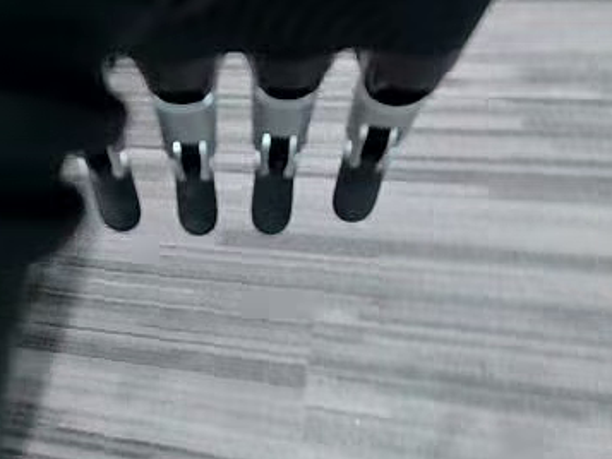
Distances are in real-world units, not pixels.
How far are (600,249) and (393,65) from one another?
1.992ft

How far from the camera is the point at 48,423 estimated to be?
580mm

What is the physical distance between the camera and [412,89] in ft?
0.396

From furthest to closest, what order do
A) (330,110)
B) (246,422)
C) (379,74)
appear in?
(330,110) → (246,422) → (379,74)

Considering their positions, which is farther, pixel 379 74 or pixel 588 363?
pixel 588 363

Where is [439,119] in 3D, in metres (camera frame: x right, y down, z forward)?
(0.168, -0.137, 0.753)

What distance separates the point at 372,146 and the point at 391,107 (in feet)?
0.063

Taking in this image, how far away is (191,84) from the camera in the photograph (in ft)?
0.420

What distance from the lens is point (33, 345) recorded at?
641mm

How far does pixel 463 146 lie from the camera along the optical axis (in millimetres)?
723

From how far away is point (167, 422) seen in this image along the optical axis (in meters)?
0.567

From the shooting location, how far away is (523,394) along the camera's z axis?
1.813ft

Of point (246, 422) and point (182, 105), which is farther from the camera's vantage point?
point (246, 422)

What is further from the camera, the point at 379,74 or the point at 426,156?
the point at 426,156

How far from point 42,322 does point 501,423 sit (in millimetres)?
551

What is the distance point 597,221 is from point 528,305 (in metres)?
0.128

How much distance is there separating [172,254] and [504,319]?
39.9cm

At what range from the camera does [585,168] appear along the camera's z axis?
0.686 m

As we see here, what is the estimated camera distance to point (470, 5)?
3.39 inches

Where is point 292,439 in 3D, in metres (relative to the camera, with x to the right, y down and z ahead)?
(-0.013, 0.220, 0.546)

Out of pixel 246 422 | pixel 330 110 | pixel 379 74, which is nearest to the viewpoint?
pixel 379 74

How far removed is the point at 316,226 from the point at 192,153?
0.527m

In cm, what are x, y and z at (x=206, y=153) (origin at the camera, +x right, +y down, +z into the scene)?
(-2.9, -2.2, 16.0)
